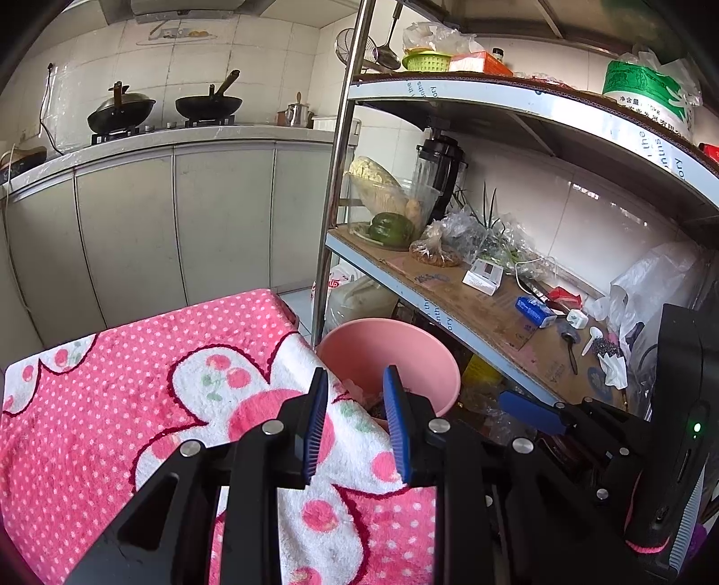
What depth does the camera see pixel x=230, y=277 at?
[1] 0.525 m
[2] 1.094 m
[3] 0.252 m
2
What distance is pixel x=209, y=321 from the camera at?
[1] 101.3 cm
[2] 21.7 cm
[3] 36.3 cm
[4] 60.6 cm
3
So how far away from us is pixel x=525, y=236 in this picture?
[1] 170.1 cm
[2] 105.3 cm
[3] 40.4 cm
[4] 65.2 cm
4
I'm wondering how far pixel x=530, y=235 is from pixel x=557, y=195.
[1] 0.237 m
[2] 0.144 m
2
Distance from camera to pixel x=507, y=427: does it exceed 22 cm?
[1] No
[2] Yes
2
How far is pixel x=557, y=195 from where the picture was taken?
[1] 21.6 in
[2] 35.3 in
1
